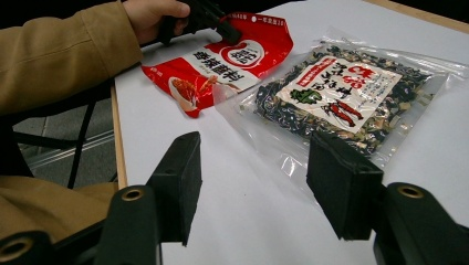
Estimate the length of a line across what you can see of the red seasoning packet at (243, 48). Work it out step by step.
Physical size ≈ 20.7 cm
Edge pixels: (168, 93), (286, 23)
Size in the image = √((286 − 168)² + (93 − 23)²) = 137 px
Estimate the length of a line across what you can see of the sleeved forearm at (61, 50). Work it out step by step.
Physical size ≈ 11.2 cm
Edge pixels: (52, 18), (73, 93)
Size in the image = √((73 − 52)² + (93 − 18)²) = 78 px
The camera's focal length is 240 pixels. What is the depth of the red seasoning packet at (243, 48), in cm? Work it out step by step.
Distance = focal length × physical size ÷ size in the image = 240 × 20.7 ÷ 137 = 36.3 cm
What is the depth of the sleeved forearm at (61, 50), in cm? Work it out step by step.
Distance = focal length × physical size ÷ size in the image = 240 × 11.2 ÷ 78 = 34.5 cm
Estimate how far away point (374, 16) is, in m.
0.431
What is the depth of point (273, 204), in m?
0.211
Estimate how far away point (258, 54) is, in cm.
38.1
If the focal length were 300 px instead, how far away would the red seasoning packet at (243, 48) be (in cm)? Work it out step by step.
Distance = focal length × physical size ÷ size in the image = 300 × 20.7 ÷ 137 = 45.3 cm
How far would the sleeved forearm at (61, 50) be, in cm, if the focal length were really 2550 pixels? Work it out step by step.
Distance = focal length × physical size ÷ size in the image = 2550 × 11.2 ÷ 78 = 366.2 cm
